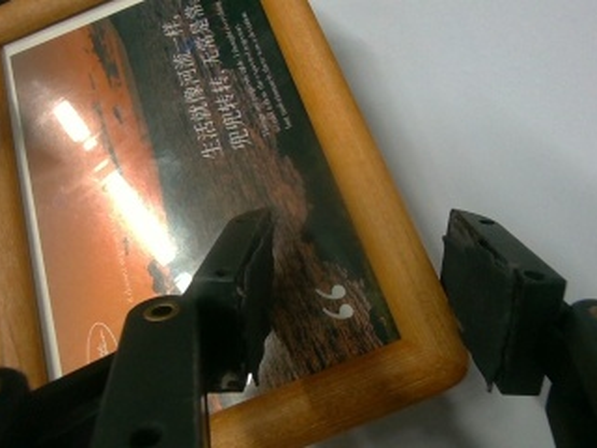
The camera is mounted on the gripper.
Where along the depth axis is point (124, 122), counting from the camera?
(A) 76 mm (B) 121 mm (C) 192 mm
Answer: (B)
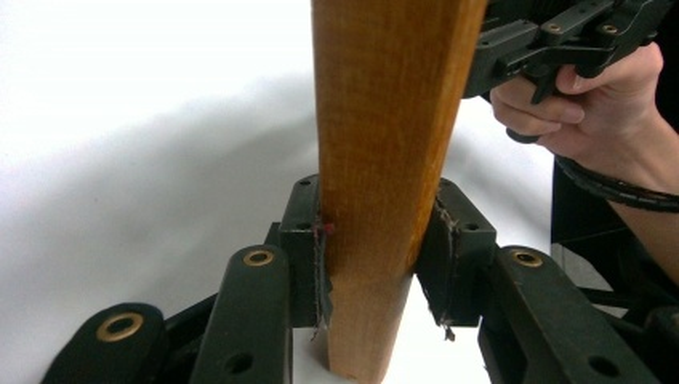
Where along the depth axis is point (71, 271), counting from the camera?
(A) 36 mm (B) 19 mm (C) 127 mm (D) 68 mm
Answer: (C)
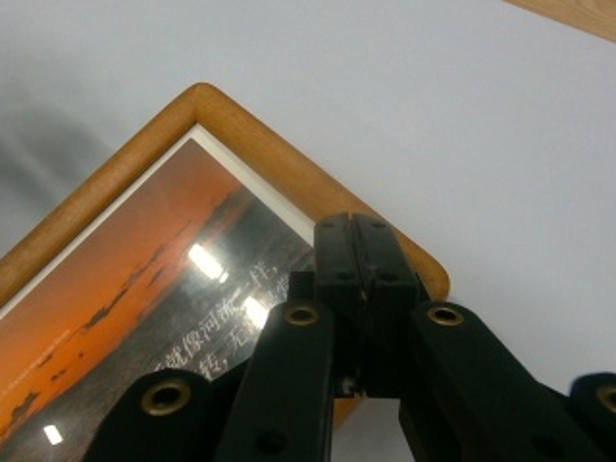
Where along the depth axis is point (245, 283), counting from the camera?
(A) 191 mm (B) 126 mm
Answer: (B)
